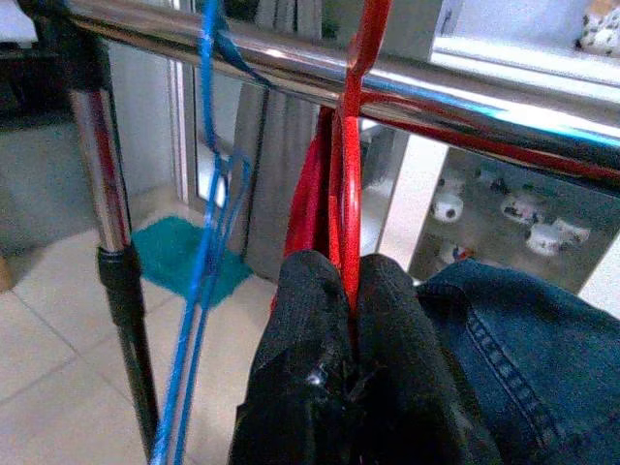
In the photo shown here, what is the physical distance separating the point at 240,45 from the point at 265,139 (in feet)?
3.132

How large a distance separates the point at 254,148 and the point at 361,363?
1.102 metres

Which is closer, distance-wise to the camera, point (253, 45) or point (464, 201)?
point (253, 45)

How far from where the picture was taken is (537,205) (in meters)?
0.729

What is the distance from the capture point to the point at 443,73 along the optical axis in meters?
0.124

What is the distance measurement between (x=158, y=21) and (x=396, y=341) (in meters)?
0.179

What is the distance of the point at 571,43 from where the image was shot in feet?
2.456

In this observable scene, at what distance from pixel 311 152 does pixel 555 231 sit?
66.4cm

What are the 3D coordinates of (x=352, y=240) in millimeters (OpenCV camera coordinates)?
(9, 3, 89)

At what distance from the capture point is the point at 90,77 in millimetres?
244

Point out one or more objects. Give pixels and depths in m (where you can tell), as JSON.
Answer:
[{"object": "rail", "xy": [292, 63], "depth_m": 0.148}, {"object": "red hanger", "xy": [354, 146]}, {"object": "blue hanger", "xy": [200, 271]}]

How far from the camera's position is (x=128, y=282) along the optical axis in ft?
1.121

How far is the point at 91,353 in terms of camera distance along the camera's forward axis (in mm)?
1057

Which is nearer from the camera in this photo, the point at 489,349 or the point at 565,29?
the point at 489,349

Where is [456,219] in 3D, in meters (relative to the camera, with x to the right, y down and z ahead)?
(0.278, -0.016, 0.745)

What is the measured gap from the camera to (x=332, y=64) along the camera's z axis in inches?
5.53

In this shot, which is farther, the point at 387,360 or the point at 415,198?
the point at 415,198

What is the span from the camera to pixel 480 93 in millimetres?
120
